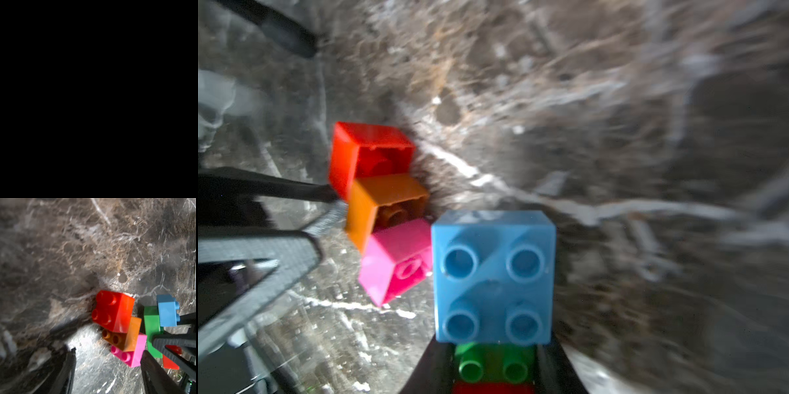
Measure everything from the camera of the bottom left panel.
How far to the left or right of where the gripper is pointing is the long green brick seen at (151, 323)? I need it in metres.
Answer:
Right by 0.062 m
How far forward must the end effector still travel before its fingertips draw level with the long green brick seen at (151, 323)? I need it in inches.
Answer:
Approx. 2.1 in
